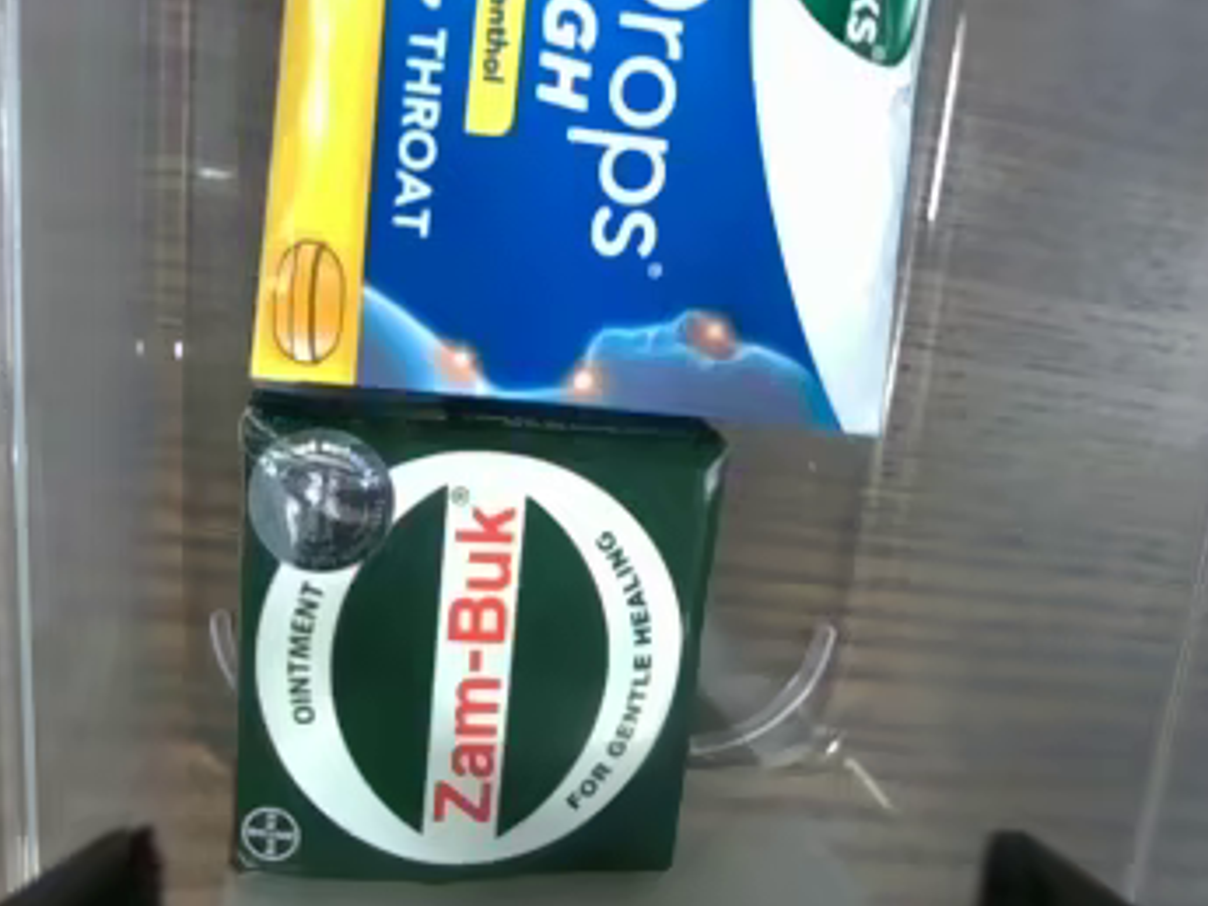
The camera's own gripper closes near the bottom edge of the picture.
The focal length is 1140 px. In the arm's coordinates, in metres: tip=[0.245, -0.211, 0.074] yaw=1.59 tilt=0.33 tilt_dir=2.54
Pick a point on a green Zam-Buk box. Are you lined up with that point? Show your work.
Green Zam-Buk box: pixel (477, 557)
Where the gripper would land: (487, 674)
Gap right in the image ≈ -0.002 m
Gap up in the image ≈ 0.016 m
Image right, in the arm's axes = (cos(yaw), sin(yaw)) = (cos(1.59), sin(1.59)) = (-0.019, 1.000)
Image up, in the arm's axes = (-sin(yaw), cos(yaw)) = (-1.000, -0.019)
Move = gap right * image right + gap up * image up = -0.002 * (-0.019, 1.000) + 0.016 * (-1.000, -0.019) = (-0.016, -0.002) m
Goal = tip + move = (0.245, -0.211) + (-0.016, -0.002) = (0.229, -0.213) m
Distance to move = sqrt((-0.016)^2 + (-0.002)^2) = 0.016 m
Lined up (within 0.02 m)? 0.016 < 0.02, so yes
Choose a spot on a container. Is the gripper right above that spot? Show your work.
Container: pixel (1139, 613)
Where the gripper would land: (487, 674)
Gap right in the image ≈ 0.121 m
Gap up in the image ≈ -0.007 m (as if seen from straight overhead; perspective puts the point's pixel above the landing spot)
Image right, in the arm's axes = (cos(yaw), sin(yaw)) = (cos(1.59), sin(1.59)) = (-0.019, 1.000)
Image up, in the arm's axes = (-sin(yaw), cos(yaw)) = (-1.000, -0.019)
Move = gap right * image right + gap up * image up = 0.121 * (-0.019, 1.000) + (-0.007) * (-1.000, -0.019) = (0.005, 0.121) m
Goal = tip + move = (0.245, -0.211) + (0.005, 0.121) = (0.250, -0.090) m
Distance to move = sqrt(0.005^2 + 0.121^2) = 0.121 m
Lined up (within 0.02 m)? 0.121 >= 0.02, so no
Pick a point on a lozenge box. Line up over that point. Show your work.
Lozenge box: pixel (611, 33)
Where the gripper would land: (487, 674)
Gap right in the image ≈ 0.013 m
Gap up in the image ≈ 0.078 m
Image right, in the arm's axes = (cos(yaw), sin(yaw)) = (cos(1.59), sin(1.59)) = (-0.019, 1.000)
Image up, in the arm's axes = (-sin(yaw), cos(yaw)) = (-1.000, -0.019)
Move = gap right * image right + gap up * image up = 0.013 * (-0.019, 1.000) + 0.078 * (-1.000, -0.019) = (-0.078, 0.012) m
Goal = tip + move = (0.245, -0.211) + (-0.078, 0.012) = (0.167, -0.199) m
Distance to move = sqrt((-0.078)^2 + 0.012^2) = 0.079 m
Lined up before moving (within 0.02 m)? 0.079 >= 0.02, so no
